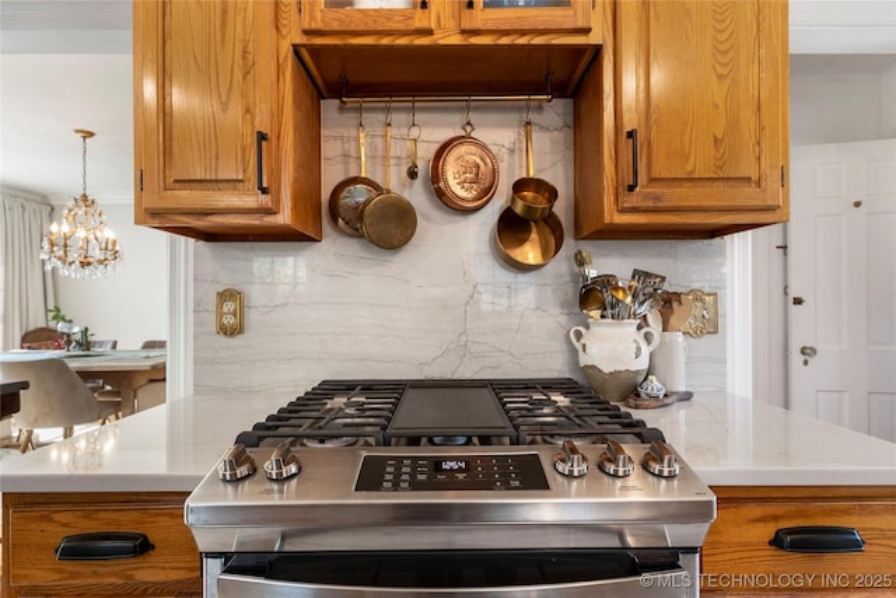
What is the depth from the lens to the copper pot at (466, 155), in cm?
161.5
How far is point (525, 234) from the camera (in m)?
1.644
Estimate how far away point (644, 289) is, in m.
1.505
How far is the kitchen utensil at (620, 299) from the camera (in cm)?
148.3
